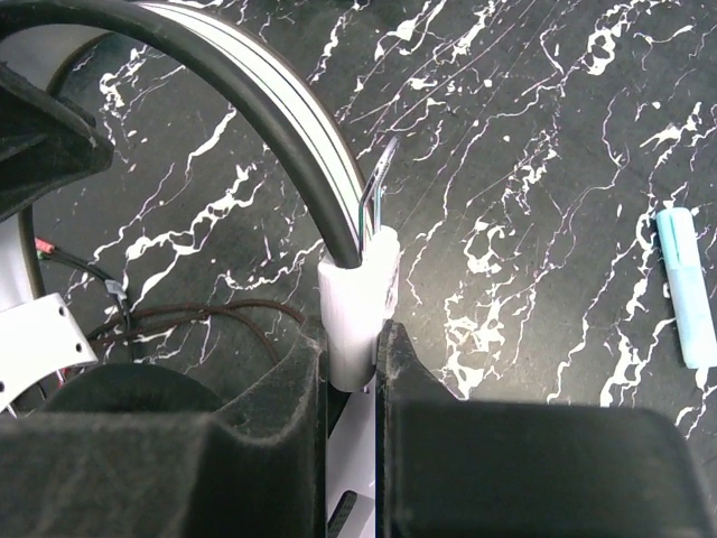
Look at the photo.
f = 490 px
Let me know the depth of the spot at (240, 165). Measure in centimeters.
I'd say 38.0 centimeters.
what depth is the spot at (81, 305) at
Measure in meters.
Close to 0.367 meters.
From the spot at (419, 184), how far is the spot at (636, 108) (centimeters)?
It's about 18.7 centimeters.
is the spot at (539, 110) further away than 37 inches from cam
No.
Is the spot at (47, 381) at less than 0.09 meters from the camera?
No.
